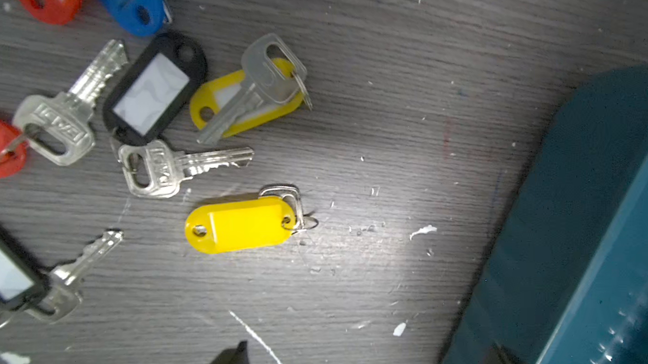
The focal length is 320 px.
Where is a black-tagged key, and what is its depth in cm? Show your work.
Position in the image: (164, 78)
Edges: (115, 136), (194, 41)
Size in pixels = √((194 − 115)² + (136 − 41)²) = 124 px
Physical size ≈ 4.8 cm
Depth = focal length × physical size ÷ size in pixels = 320 × 4.8 ÷ 124 = 12.4 cm
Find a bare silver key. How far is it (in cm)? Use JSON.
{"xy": [170, 165], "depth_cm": 13.8}
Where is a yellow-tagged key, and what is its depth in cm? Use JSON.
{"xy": [215, 93], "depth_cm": 13.4}
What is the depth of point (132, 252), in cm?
14.7
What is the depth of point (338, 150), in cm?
15.4
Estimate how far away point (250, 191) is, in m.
0.151
